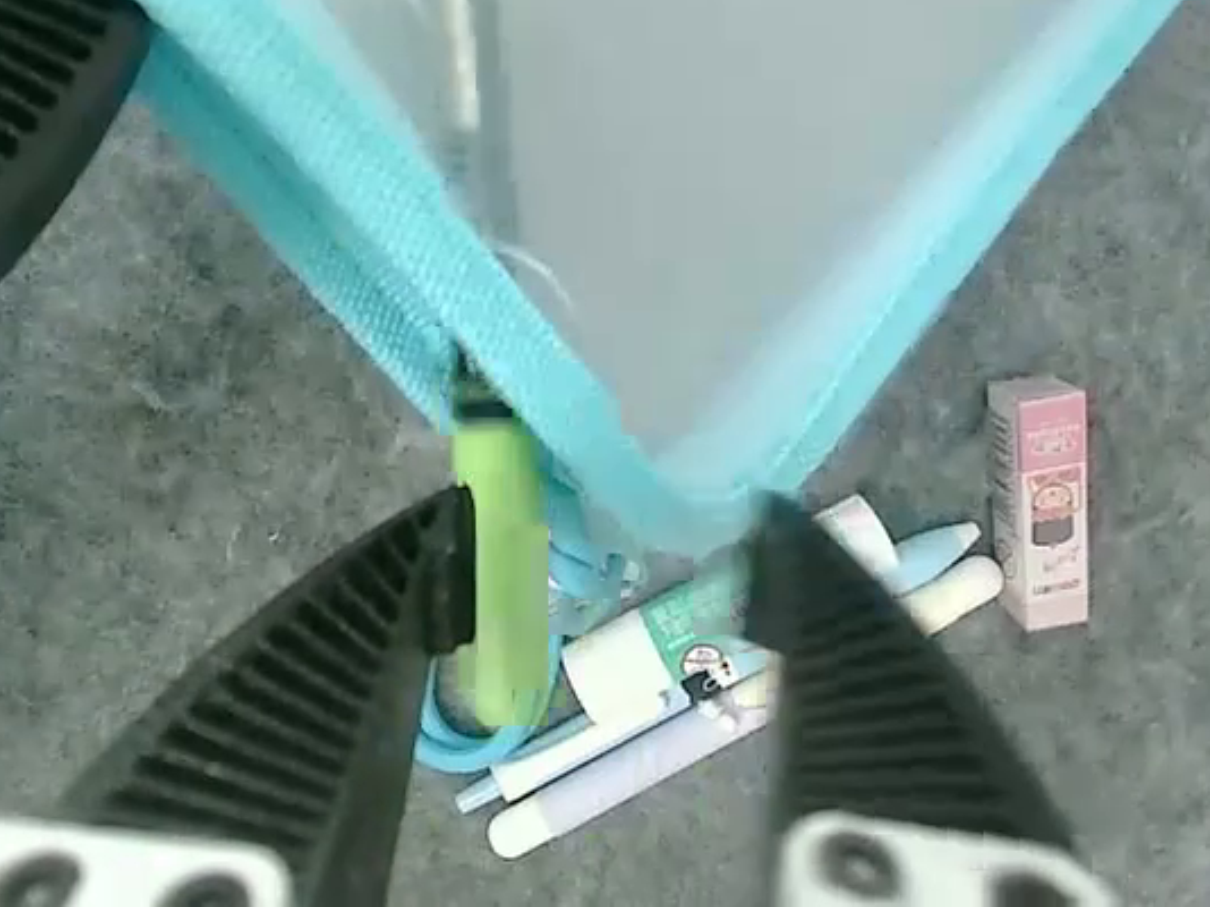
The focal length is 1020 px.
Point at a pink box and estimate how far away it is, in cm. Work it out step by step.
Location: (1036, 502)
Endpoints: (1036, 376), (1045, 628)
Size in pixels = sqrt((1045 - 1036)**2 + (628 - 376)**2) = 252 px
Real size ~ 6.2 cm
Depth = focal length * real size / size in pixels = 1020 * 6.2 / 252 = 25.1 cm
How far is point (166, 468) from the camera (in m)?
0.24
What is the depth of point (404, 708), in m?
0.10
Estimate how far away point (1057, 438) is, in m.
0.24
